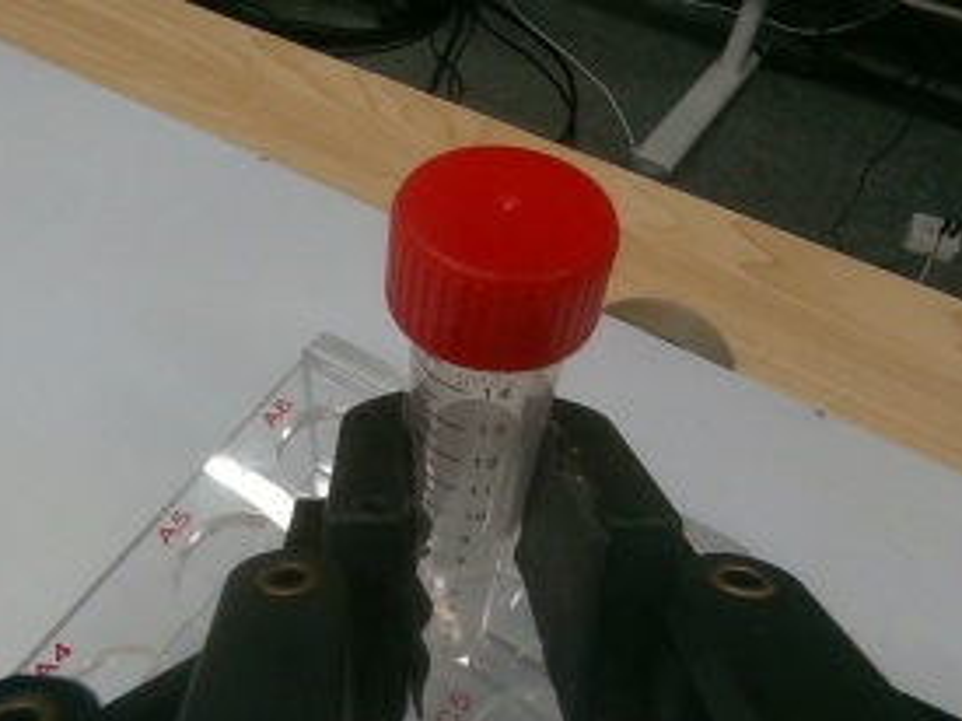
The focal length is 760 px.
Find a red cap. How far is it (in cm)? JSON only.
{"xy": [501, 215], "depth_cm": 5.8}
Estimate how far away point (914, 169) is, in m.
1.285
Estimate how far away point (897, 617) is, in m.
0.181
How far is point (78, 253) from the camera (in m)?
0.246
